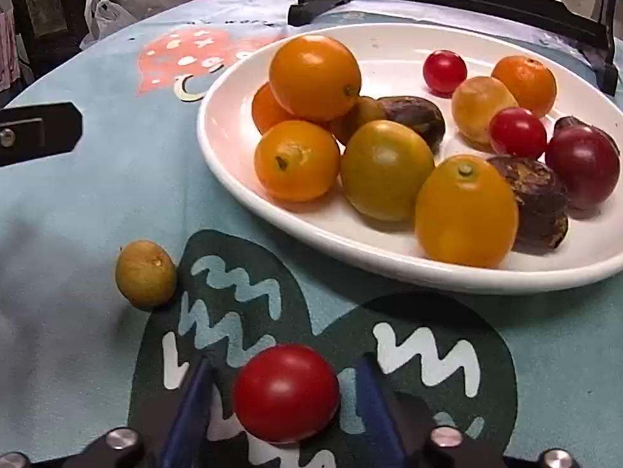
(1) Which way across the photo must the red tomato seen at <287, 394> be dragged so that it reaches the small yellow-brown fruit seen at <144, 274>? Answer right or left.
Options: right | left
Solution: left
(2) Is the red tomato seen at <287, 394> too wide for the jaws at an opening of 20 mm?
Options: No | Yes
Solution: Yes
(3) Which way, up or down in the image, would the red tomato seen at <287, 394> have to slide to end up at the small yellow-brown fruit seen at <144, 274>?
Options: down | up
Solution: up
